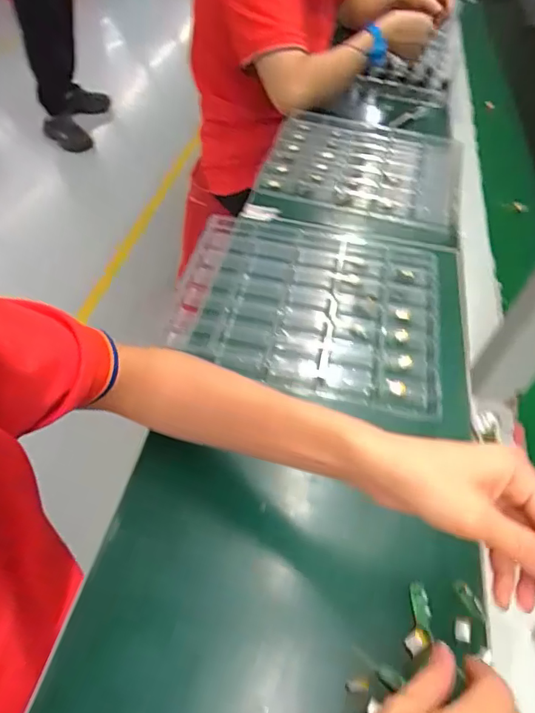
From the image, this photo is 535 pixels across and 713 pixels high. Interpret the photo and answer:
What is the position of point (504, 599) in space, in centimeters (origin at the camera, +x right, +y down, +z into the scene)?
(13.7, 14.0, 27.7)

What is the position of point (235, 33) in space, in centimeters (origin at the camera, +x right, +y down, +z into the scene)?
(-5.6, -56.9, 84.7)

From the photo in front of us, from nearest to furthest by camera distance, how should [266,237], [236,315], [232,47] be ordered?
1. [236,315]
2. [266,237]
3. [232,47]

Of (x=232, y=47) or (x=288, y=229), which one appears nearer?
(x=288, y=229)

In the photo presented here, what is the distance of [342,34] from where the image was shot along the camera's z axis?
3.629 ft

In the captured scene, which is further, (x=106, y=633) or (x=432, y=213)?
(x=432, y=213)

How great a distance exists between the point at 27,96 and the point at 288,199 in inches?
69.05

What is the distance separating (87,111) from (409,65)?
162.1cm

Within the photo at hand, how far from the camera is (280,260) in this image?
1.959ft

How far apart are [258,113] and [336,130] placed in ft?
0.680

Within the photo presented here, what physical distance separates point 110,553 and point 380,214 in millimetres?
548

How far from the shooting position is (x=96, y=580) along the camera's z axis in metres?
0.378

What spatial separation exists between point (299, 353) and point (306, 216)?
9.74 inches

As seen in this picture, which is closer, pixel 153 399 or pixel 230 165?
pixel 153 399

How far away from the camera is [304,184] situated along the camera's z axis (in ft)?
2.281

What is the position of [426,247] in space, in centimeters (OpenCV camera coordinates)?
(20.9, -14.3, 63.4)

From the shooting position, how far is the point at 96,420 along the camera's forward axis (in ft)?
1.340

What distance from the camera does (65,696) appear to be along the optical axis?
1.102 ft

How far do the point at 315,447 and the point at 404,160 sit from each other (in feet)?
1.930

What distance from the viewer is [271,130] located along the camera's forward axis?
932mm

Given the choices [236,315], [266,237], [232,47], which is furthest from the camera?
[232,47]

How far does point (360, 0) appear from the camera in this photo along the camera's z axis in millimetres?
1014

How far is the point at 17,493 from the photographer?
339 mm
